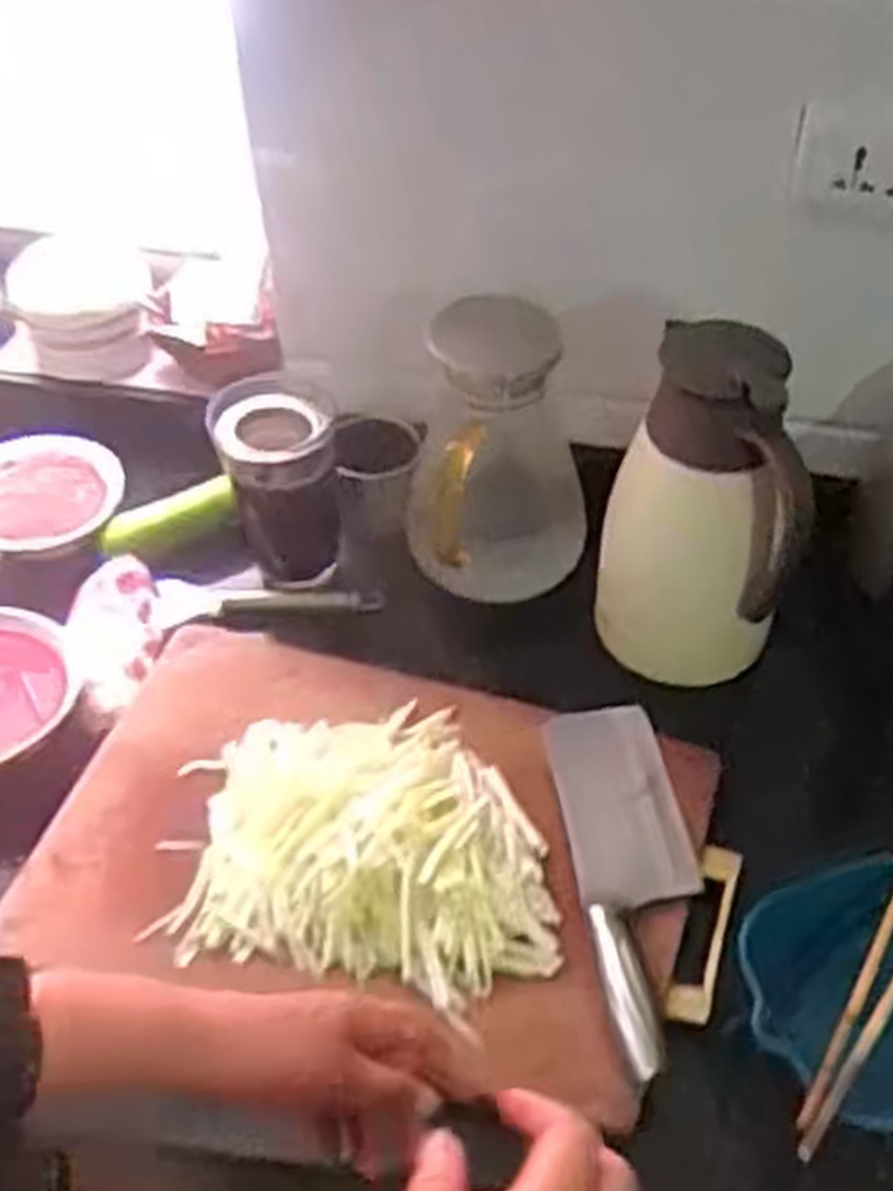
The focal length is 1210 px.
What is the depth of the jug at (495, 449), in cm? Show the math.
Endpoints: (497, 294), (495, 605)
Physical span ≈ 22.9 cm
Span in pixels = √((497 − 495)² + (605 − 294)²) = 311 px
Distance from the camera = focal length × physical span / span in pixels = 1210 × 22.9 / 311 = 89.1 cm
